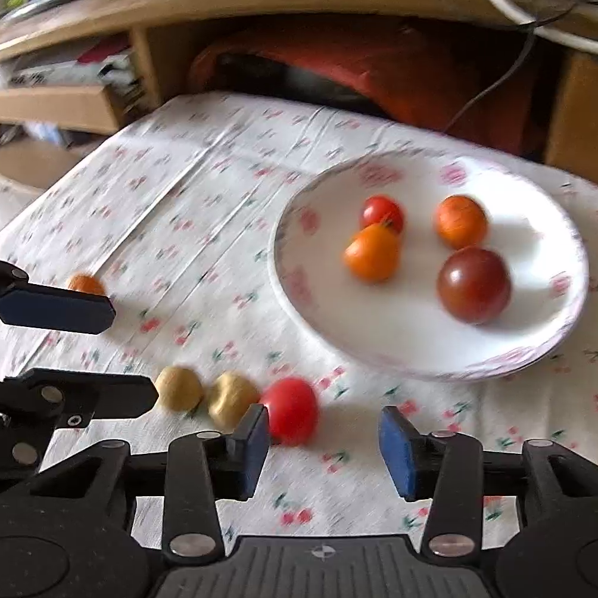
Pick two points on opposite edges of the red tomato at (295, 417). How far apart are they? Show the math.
True size ~ 3.3 cm
Edge pixels: (282, 378), (304, 444)
Size in pixels = sqrt((304 - 282)**2 + (444 - 378)**2) = 70 px
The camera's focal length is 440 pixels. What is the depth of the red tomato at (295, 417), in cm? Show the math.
Depth = focal length * true size / size in pixels = 440 * 3.3 / 70 = 20.7 cm
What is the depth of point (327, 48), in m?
0.380
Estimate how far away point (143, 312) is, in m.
0.262
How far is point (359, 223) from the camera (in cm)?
28.5
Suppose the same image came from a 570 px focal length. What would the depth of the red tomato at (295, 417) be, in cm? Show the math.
Depth = focal length * true size / size in pixels = 570 * 3.3 / 70 = 26.9 cm
